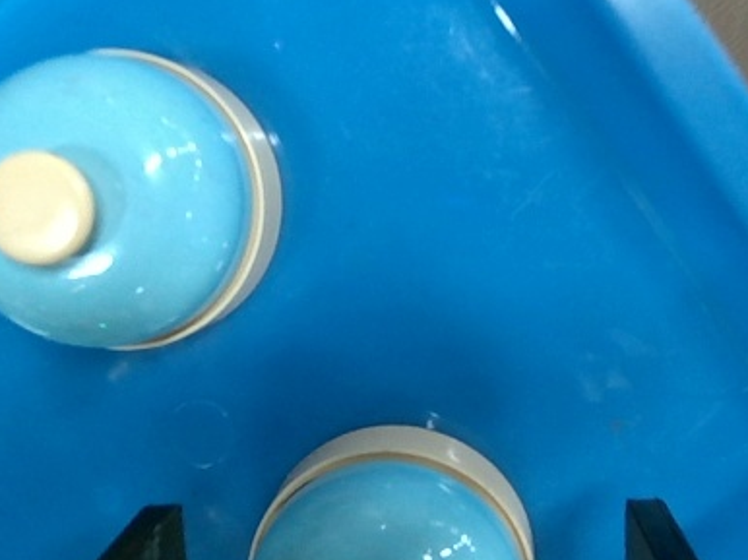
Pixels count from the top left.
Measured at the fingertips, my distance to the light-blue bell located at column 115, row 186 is 3.6 in.
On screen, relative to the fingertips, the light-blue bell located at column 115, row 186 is higher.
